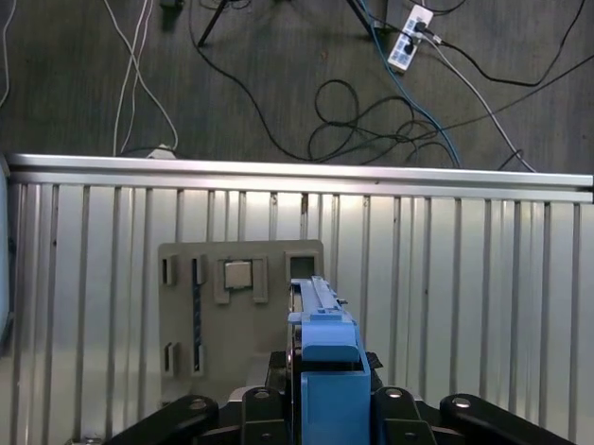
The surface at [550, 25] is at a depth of 1.38 m.
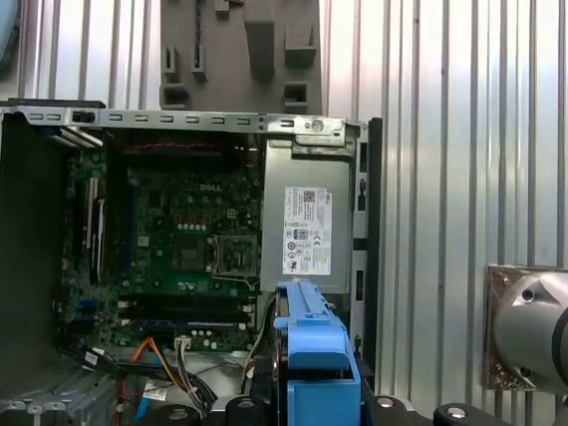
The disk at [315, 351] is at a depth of 0.12 m.
